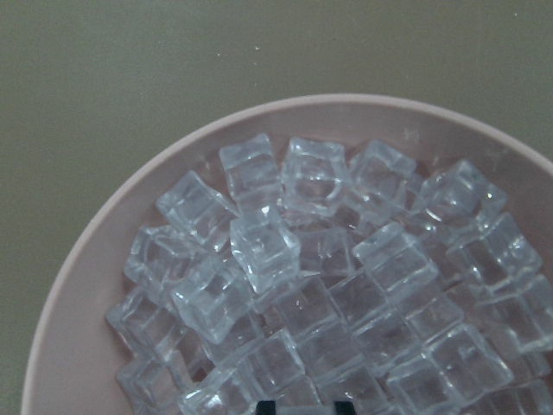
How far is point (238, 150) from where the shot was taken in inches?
5.98

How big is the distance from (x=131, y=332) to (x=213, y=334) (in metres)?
0.033

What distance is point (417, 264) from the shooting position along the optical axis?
0.524 ft

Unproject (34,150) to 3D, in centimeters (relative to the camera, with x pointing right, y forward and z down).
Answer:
(-15.9, 26.3, -3.9)

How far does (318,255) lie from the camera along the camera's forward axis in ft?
0.551

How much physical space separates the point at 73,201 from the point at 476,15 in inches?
10.74

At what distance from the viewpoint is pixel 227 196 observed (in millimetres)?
157

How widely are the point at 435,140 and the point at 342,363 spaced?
9.6 cm

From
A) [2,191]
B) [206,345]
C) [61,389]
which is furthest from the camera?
[2,191]

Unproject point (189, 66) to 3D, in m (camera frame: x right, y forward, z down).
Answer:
(-0.057, 0.262, -0.093)

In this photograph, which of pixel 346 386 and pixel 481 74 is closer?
pixel 346 386

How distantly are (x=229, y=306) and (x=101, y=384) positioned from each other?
58mm

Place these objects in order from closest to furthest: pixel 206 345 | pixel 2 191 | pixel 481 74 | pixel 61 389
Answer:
pixel 61 389
pixel 206 345
pixel 481 74
pixel 2 191

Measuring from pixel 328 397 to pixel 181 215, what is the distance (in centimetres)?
9.5

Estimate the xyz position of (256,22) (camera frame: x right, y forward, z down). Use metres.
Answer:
(-0.014, 0.262, -0.122)

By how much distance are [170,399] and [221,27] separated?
22.2 centimetres

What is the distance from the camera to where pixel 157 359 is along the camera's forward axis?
0.533ft

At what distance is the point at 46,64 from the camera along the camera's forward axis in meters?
0.276

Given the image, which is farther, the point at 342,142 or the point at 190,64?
the point at 190,64

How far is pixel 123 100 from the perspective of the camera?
0.262 meters

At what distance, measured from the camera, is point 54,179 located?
257mm

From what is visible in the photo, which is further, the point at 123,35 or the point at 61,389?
the point at 123,35

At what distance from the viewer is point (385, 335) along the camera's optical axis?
0.534 ft
